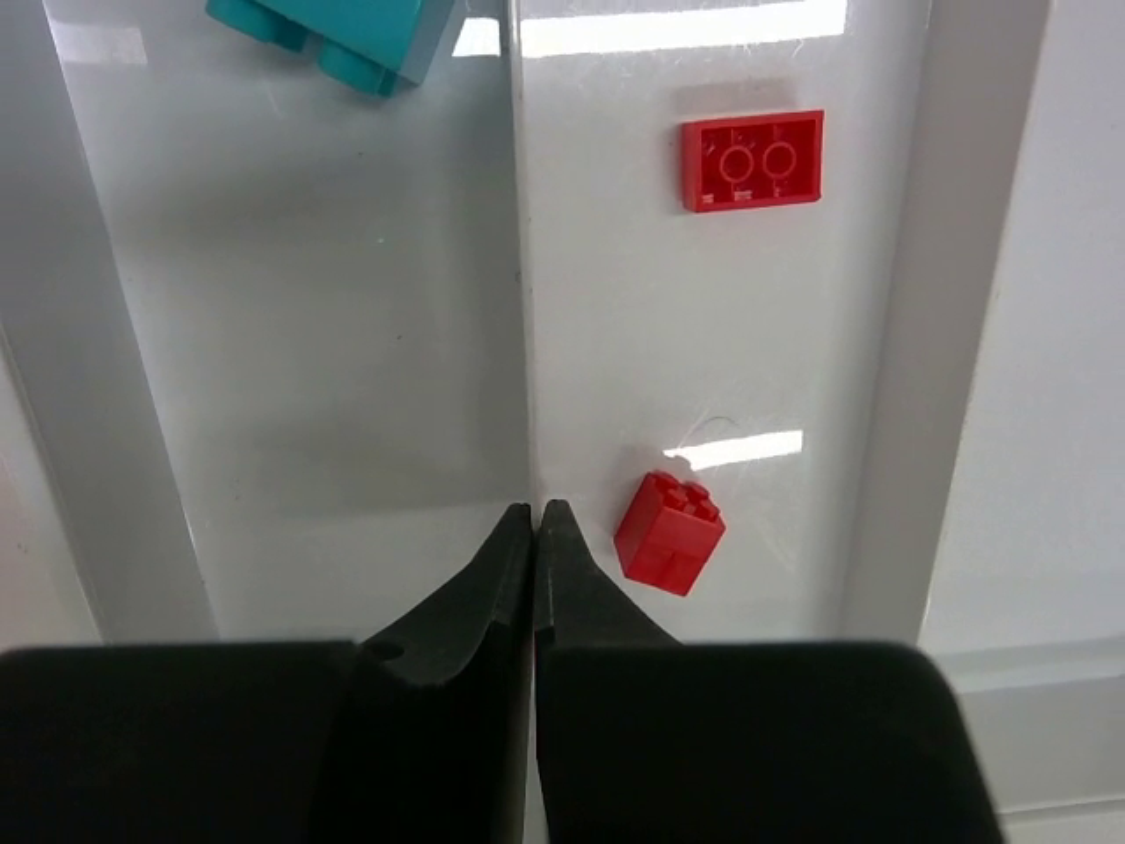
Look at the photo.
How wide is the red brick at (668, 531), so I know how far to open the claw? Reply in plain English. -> The red brick at (668, 531) measures 2 centimeters across.
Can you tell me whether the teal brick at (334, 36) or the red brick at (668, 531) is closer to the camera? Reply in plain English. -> Comparing the teal brick at (334, 36) with the red brick at (668, 531), the nearer to the camera is the teal brick.
